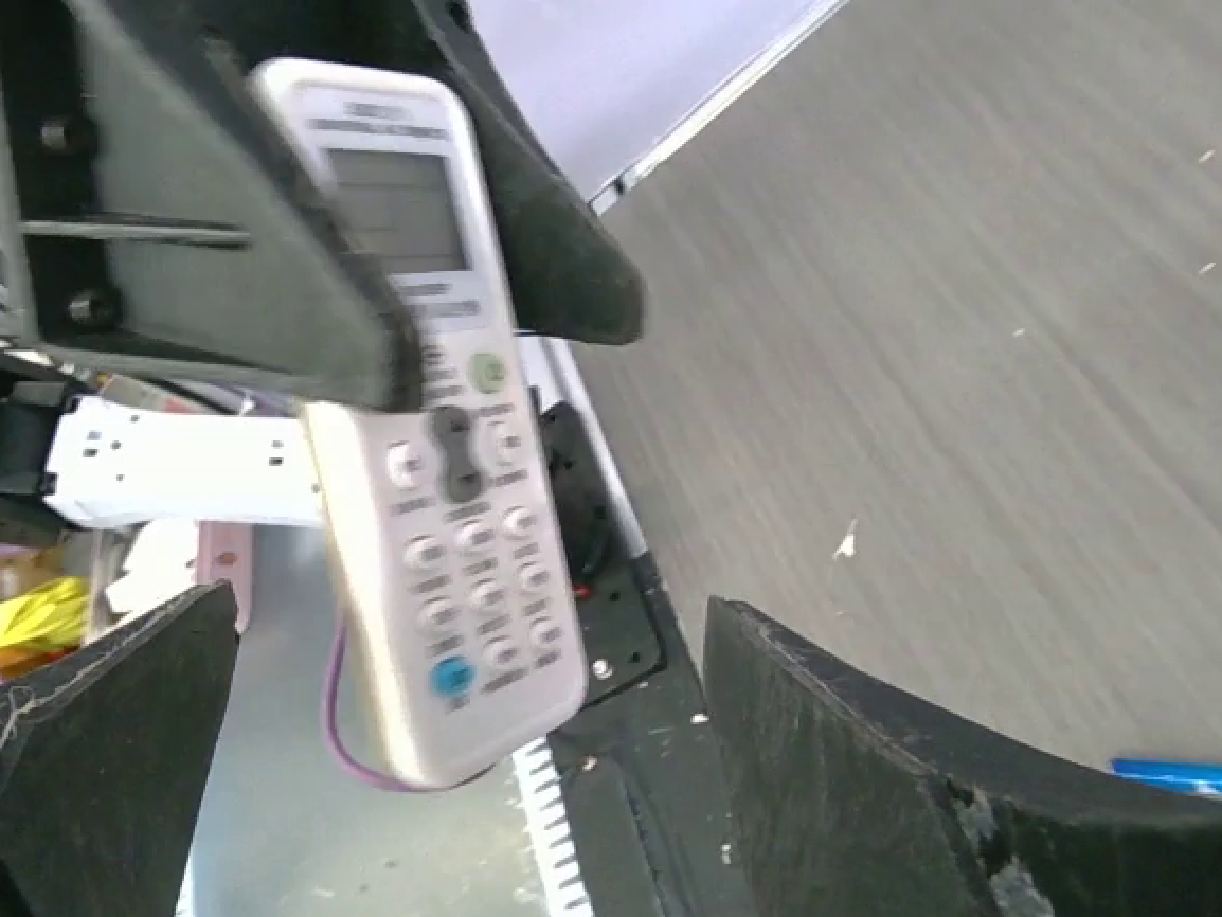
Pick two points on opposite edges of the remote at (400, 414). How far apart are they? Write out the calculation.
Physical size ≈ 4.2 cm
Edges: (305, 435), (525, 388)
Apparent size = √((525 − 305)² + (435 − 388)²) = 225 px
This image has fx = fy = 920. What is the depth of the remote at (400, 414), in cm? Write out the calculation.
Depth = focal length × physical size / apparent size = 920 × 4.2 / 225 = 17.2 cm
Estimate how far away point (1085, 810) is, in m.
0.063
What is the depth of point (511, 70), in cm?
64.4
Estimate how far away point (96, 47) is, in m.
0.152
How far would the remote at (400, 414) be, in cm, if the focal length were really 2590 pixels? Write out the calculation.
Depth = focal length × physical size / apparent size = 2590 × 4.2 / 225 = 48.3 cm
